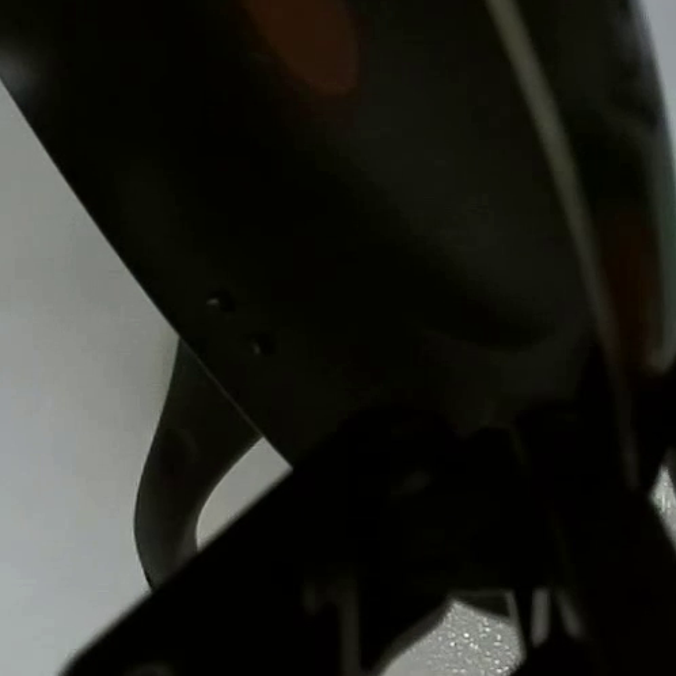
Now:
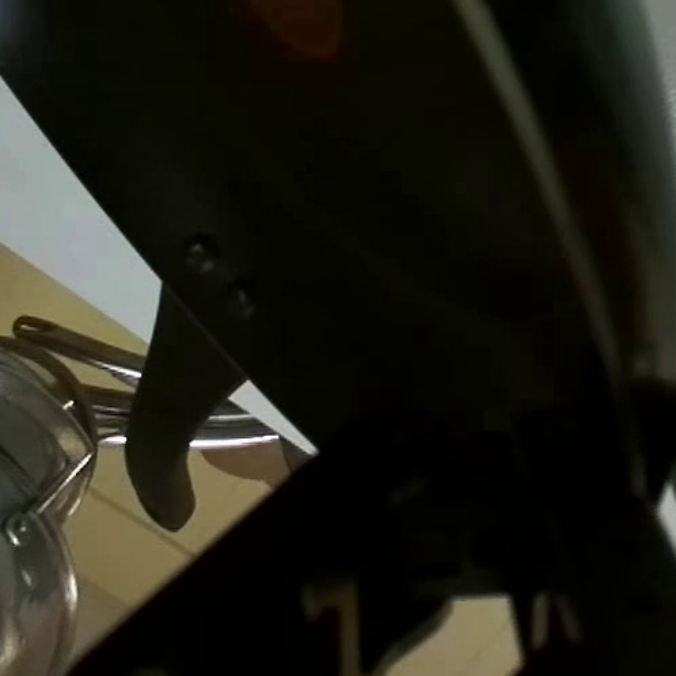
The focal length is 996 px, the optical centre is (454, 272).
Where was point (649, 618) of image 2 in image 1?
on the gripper
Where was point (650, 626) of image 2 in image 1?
on the gripper
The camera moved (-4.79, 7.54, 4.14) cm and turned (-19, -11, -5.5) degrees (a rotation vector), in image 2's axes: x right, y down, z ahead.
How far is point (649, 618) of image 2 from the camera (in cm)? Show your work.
In image 1: it moves with the camera, so can't triangulate
Depth by eye ~ 8.8 cm
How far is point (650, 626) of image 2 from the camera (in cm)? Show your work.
In image 1: it moves with the camera, so can't triangulate
Depth by eye ~ 8.7 cm
